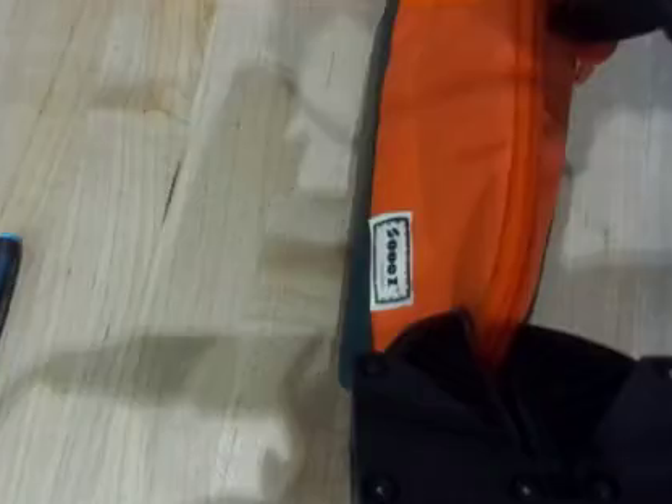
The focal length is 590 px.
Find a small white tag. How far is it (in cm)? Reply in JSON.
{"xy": [390, 225], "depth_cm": 21.2}
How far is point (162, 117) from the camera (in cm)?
27.6
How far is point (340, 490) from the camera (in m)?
0.251
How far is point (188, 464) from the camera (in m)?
0.245
